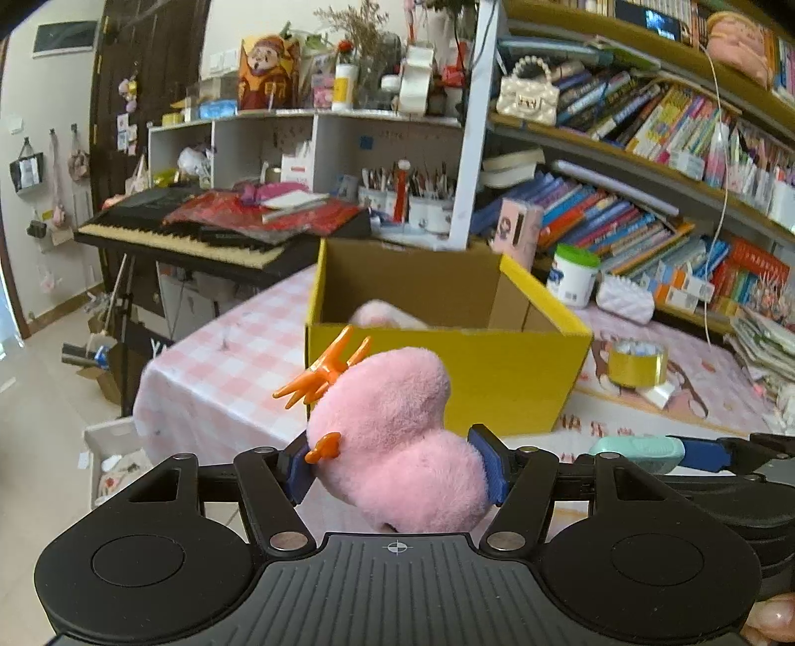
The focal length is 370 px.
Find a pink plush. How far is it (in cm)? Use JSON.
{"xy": [397, 438], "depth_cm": 11.9}
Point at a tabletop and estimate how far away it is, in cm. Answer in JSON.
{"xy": [224, 368], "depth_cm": 38.6}
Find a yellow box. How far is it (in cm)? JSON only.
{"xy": [505, 381], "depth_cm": 30.4}
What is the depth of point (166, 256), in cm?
70.3
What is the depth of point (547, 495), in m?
0.074
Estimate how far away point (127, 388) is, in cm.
117.5
